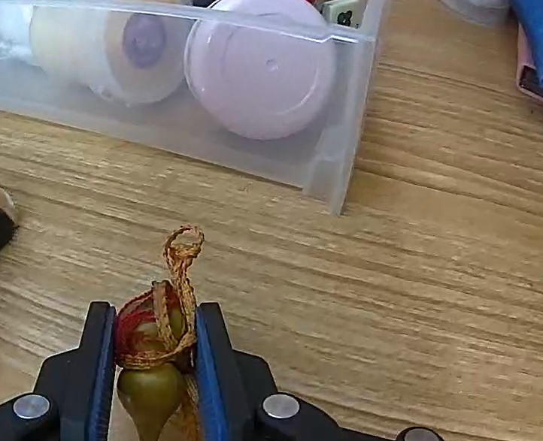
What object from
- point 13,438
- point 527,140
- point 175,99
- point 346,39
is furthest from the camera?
point 527,140

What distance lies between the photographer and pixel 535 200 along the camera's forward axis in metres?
0.20

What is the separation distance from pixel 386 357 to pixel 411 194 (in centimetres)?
7.7

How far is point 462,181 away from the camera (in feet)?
0.67

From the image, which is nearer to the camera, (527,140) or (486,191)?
(486,191)

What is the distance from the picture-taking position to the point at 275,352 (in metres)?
0.15

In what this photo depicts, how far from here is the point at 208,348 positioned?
9.6cm

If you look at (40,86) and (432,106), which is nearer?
(40,86)

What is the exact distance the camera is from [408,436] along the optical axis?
0.07 m

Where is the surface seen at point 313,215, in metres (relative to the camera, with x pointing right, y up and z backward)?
(0.017, 0.002, -0.186)

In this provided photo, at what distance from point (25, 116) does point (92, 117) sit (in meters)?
0.05

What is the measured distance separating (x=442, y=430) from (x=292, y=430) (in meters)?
0.08

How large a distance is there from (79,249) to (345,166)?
0.10 m

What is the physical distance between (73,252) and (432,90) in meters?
0.21

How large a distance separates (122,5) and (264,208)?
95 mm

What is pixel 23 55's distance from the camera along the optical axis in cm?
17.9

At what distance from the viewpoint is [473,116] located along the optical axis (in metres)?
0.24

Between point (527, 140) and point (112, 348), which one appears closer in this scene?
point (112, 348)

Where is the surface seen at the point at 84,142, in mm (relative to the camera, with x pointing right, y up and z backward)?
(-89, 38, -208)

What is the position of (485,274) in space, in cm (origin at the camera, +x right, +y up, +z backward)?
(8.7, -2.1, -17.1)

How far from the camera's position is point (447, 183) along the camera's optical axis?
202 millimetres

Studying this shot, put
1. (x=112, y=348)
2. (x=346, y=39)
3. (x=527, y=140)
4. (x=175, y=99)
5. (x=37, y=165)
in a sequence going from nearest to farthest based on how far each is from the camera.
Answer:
(x=112, y=348) < (x=346, y=39) < (x=175, y=99) < (x=37, y=165) < (x=527, y=140)

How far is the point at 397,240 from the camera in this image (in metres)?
0.18
